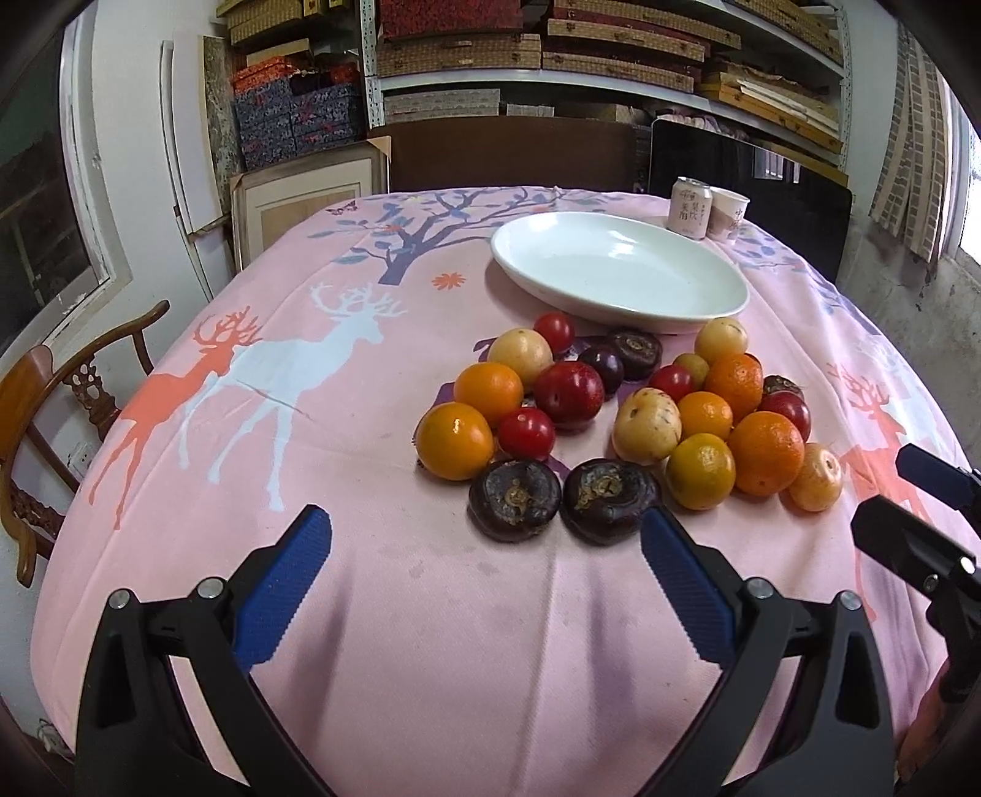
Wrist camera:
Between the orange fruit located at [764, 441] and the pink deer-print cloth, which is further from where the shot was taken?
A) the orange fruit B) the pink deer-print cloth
A
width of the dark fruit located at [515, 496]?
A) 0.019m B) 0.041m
B
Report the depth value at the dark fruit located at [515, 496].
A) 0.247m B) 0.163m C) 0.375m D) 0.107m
B
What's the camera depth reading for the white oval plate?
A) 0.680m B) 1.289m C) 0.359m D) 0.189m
C
